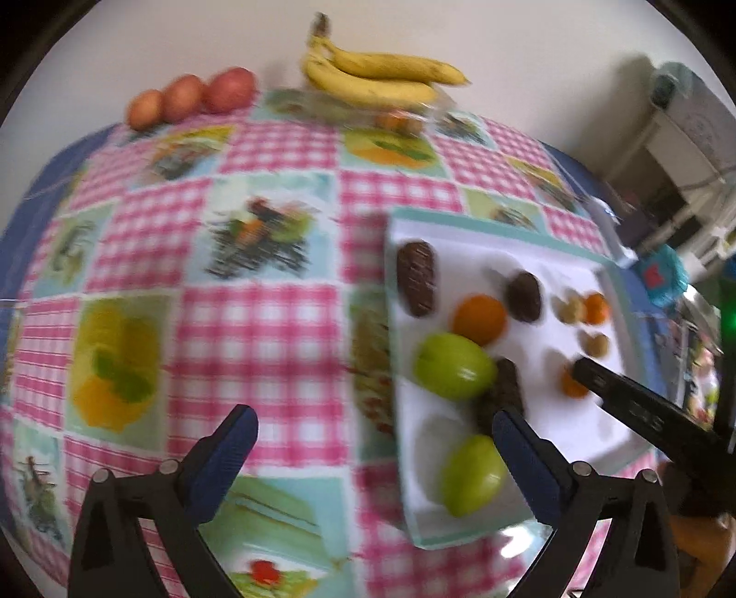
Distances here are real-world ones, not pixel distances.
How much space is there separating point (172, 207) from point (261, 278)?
136mm

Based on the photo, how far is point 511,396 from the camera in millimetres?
163

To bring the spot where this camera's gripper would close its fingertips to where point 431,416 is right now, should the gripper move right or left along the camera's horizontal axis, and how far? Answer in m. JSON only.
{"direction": "right", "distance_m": 0.039}

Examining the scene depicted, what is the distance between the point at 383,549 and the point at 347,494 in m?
0.048

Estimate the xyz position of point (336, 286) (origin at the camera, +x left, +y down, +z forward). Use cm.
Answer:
(2.6, -2.7, 20.5)

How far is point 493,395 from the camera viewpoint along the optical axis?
0.535 ft

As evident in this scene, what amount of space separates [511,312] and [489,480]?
143mm

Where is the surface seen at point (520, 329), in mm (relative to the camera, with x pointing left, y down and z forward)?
(-126, 5, 218)

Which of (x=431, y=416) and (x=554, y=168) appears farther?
(x=554, y=168)

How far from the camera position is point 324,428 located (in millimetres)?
166

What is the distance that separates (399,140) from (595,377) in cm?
32.3

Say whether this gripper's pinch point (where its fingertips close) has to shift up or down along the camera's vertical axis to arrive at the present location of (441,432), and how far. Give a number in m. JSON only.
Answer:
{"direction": "down", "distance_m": 0.038}

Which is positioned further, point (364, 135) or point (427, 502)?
point (364, 135)

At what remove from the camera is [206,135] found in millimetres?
250

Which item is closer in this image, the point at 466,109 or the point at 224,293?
the point at 224,293

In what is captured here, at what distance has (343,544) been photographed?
0.137 meters

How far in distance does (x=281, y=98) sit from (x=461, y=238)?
35.3 cm

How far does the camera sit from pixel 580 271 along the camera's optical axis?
0.271 metres

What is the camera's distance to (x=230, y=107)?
0.893 feet

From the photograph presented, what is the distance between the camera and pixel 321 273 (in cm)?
20.7

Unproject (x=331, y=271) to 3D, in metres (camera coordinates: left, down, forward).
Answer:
(0.031, -0.039, 0.209)

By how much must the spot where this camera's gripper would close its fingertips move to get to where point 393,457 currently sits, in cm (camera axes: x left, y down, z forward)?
(-1.4, 5.1, 3.6)

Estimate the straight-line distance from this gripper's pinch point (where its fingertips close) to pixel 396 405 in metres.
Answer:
0.034

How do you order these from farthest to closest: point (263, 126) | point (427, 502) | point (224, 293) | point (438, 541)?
point (263, 126)
point (224, 293)
point (427, 502)
point (438, 541)

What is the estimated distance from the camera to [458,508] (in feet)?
0.450

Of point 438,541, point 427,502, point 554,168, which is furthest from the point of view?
point 554,168

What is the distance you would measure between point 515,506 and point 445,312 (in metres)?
0.163
